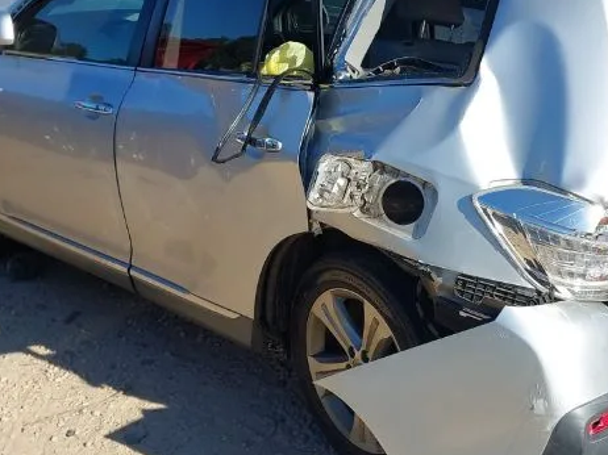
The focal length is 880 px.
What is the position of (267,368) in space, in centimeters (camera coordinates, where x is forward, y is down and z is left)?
(391, 62, 16)

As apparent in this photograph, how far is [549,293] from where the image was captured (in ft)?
7.48

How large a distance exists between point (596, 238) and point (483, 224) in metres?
0.30

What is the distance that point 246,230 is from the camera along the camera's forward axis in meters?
3.12

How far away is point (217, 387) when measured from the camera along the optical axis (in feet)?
12.3

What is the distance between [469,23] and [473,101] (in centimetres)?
42

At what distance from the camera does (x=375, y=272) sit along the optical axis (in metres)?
2.74

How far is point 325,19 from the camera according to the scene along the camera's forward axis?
9.99ft

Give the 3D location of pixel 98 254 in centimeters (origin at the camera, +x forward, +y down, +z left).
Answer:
(397, 12, 90)

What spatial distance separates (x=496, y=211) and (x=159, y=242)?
165 cm

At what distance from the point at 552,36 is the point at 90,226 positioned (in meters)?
2.30

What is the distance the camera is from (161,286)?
3638mm

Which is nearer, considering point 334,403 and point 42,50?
point 334,403

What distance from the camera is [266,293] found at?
3.20 metres

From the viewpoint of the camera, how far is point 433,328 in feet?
8.66

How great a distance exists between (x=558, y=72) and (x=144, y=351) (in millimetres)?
2399

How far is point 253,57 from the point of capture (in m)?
3.20

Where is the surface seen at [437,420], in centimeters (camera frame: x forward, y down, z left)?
(240, 53, -37)

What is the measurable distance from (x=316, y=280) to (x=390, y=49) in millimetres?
825

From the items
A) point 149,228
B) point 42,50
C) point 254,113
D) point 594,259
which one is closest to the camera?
point 594,259

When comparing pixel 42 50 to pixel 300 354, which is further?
pixel 42 50

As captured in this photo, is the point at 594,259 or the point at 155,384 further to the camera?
the point at 155,384

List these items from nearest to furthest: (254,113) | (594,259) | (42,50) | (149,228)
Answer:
(594,259)
(254,113)
(149,228)
(42,50)
